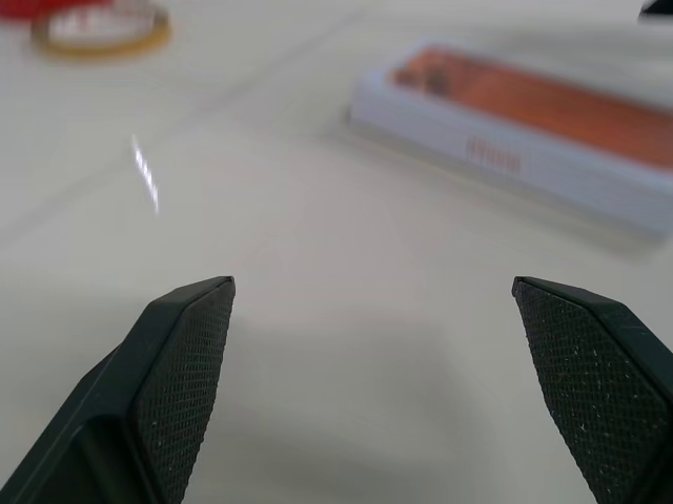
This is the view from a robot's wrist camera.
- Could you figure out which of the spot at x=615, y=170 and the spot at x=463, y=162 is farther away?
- The spot at x=463, y=162 is deeper.
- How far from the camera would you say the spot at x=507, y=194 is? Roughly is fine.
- Maybe 22 cm.
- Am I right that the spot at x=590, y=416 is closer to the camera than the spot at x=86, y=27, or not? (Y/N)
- Y
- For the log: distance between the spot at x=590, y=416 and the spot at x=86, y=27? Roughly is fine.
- Somewhere around 46 cm.
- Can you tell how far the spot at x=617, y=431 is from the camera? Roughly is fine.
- It's about 6 cm away.
